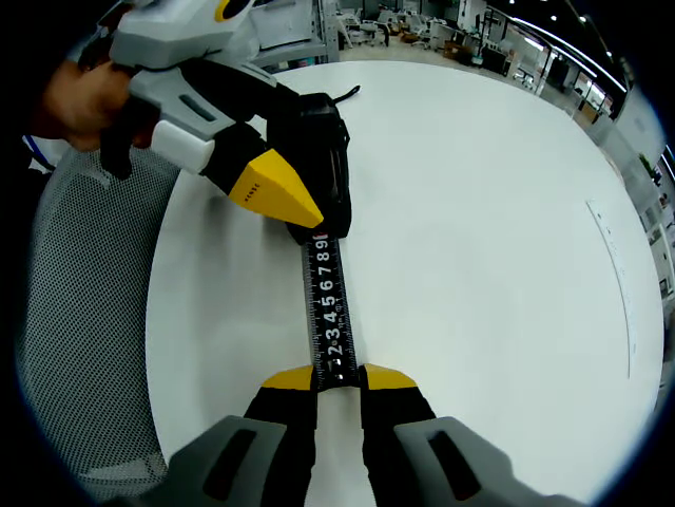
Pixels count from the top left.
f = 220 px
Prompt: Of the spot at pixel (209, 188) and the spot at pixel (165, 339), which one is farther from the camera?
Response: The spot at pixel (209, 188)

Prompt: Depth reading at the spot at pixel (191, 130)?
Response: ~6.9 centimetres

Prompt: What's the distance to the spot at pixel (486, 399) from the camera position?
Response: ~10.5 centimetres

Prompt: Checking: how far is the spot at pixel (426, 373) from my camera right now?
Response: ~11.9 centimetres

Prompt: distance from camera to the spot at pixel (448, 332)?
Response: ~12.8 centimetres

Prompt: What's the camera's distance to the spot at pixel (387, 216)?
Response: ~16.5 centimetres

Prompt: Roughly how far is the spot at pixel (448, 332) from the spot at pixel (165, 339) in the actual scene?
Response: ~21.7 centimetres

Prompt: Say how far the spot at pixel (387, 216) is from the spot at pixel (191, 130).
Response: ~14.2 centimetres

